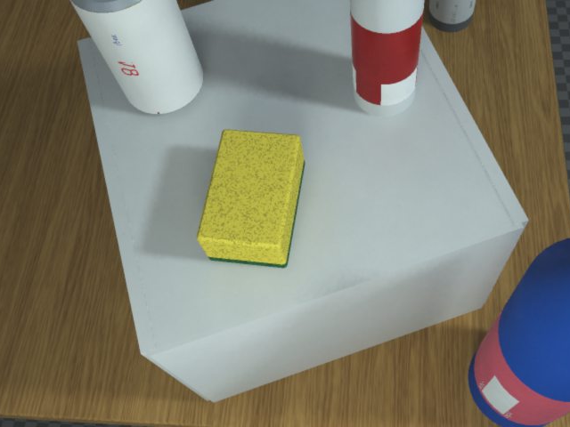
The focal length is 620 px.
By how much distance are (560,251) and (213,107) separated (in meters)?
0.29

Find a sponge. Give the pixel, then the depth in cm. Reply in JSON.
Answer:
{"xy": [252, 198], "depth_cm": 42.5}

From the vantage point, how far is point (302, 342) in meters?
0.51

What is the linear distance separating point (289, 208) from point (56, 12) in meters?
0.58

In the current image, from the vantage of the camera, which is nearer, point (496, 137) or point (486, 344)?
point (486, 344)

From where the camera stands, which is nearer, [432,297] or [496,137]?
[432,297]

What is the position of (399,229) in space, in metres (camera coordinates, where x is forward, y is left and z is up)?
(0.443, -0.082, -0.012)

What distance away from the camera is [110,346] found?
2.072ft

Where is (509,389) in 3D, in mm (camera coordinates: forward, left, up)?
(450, -165, -129)

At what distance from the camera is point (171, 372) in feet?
1.59

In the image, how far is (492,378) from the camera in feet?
1.55

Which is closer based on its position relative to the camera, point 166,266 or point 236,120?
point 166,266

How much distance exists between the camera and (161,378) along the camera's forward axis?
0.61m

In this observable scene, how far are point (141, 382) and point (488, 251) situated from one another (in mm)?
356

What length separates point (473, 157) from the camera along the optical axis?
0.46m

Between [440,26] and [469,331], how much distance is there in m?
0.38

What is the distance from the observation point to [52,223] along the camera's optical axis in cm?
70.3

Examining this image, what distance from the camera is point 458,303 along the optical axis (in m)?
0.56
